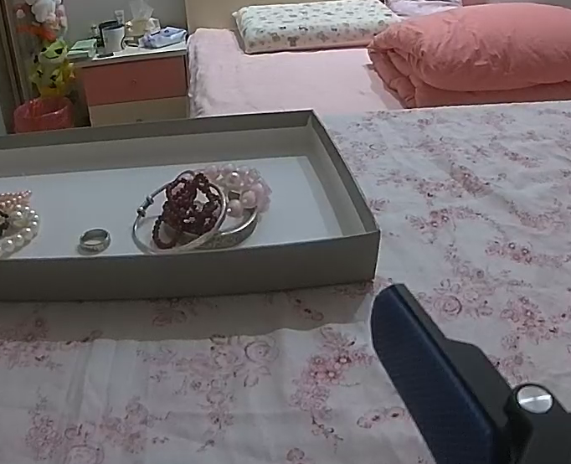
Which is further into the scene, the shallow grey box tray @ (131, 275) or the spot at (310, 27)? -> The spot at (310, 27)
Distance from camera to the spot at (22, 141) minus distance to the spot at (363, 245): what is it? -> 14 cm
i need the depth for the spot at (494, 100) -> 128 cm
